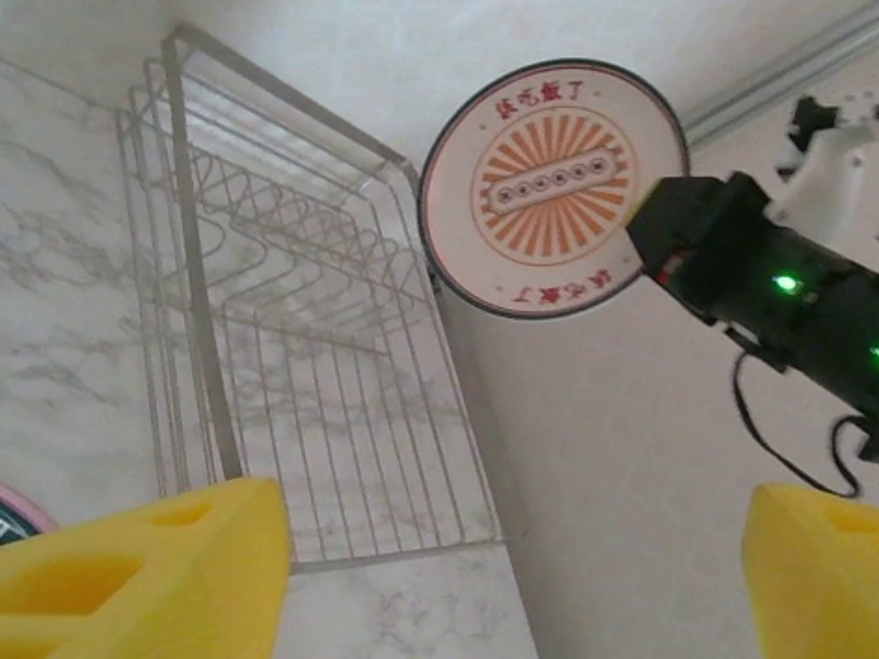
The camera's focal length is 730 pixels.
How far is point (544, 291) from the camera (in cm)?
44.6
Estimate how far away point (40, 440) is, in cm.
42.2
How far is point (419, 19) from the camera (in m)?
0.604
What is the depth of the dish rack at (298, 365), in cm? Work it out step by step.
Physical span ≈ 41.1 cm
Opposite edges: (258, 67), (338, 563)
Span in the image = √((338 - 258)² + (563 - 67)²) = 502 px
Distance from the camera = focal length × physical span / span in the image = 730 × 41.1 / 502 = 59.8 cm
